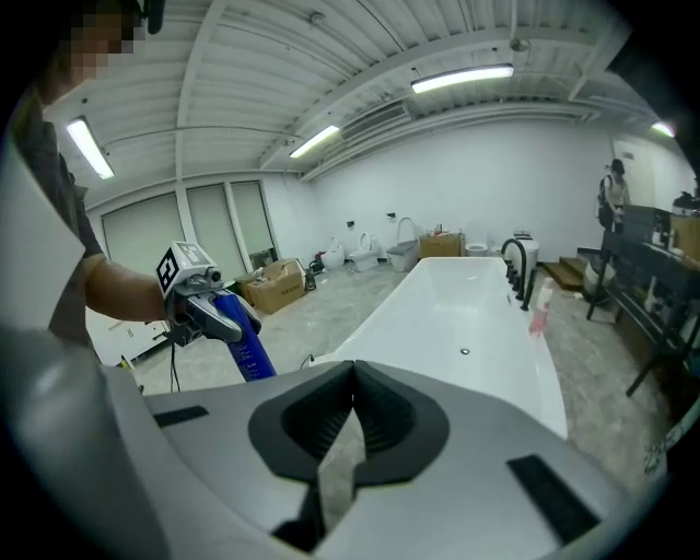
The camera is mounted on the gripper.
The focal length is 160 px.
Find any tub. Give the pixel, then the depth in meters.
Answer: column 459, row 317, 1.26 meters
Let me know the depth of the blue bottle. Tell me briefly.
Answer: I'd say 0.21 meters.
is the camera less than 3 meters away from the spot at column 266, row 317
True or false?
Answer: true
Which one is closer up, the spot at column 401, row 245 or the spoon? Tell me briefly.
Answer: This photo doesn't show any spoon.
Of the spot at column 321, row 255 and the spot at column 270, row 295, which has the smaller depth? Tell me briefly.
Answer: Closer: the spot at column 270, row 295
